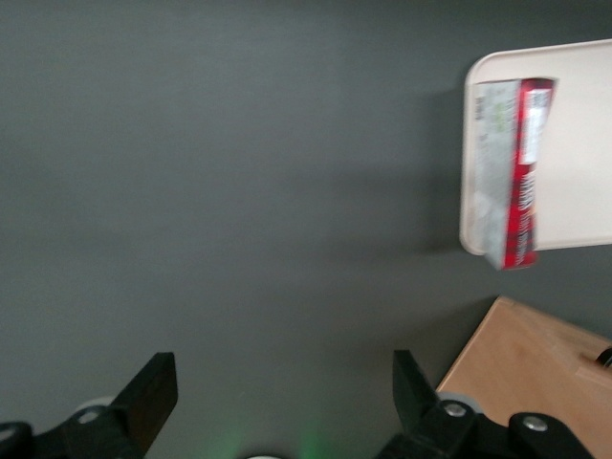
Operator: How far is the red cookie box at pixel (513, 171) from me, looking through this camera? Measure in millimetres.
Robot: Approximately 408 mm.
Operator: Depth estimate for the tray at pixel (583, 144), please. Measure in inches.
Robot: Approximately 19.2 in.
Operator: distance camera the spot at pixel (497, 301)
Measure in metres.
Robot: Approximately 0.563 m.
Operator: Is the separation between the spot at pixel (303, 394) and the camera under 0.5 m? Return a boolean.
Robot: False
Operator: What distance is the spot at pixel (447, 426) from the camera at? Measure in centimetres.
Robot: Approximately 9.7 cm.
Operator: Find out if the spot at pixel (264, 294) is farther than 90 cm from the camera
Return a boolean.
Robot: False
